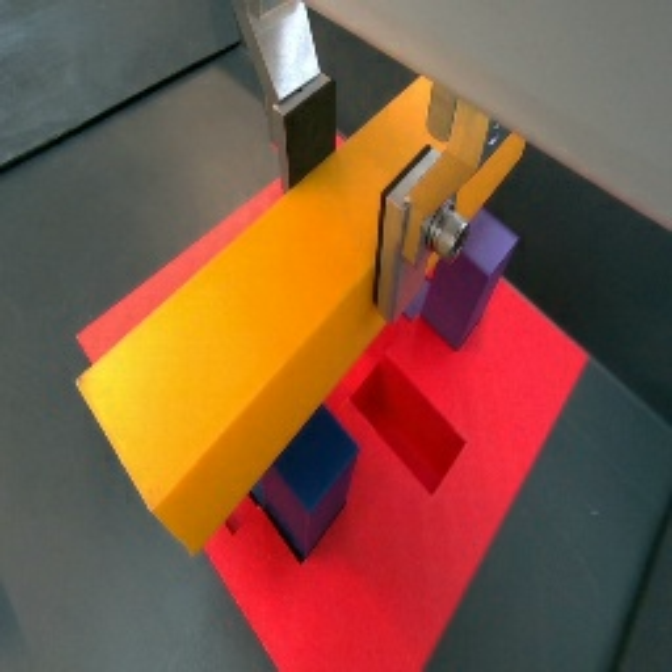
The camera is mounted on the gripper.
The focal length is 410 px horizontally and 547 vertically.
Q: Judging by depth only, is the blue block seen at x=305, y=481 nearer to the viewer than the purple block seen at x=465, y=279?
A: yep
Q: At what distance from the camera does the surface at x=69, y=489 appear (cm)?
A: About 25.8 cm from the camera.
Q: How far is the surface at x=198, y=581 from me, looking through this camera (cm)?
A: About 24.2 cm.
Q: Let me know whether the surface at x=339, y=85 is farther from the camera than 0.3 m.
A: yep
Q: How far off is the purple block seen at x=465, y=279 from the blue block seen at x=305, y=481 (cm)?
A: Looks like 12.7 cm.
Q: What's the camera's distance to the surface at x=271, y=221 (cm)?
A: Looks like 13.2 cm.
